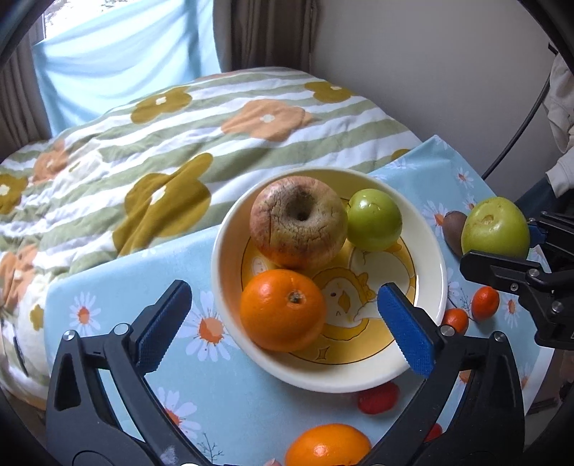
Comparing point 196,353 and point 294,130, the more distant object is point 294,130.
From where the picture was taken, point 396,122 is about 26 in away.
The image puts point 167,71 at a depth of 37 in.
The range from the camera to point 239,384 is 5 in.
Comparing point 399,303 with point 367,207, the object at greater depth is point 367,207.
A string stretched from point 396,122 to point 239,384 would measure 33 in.
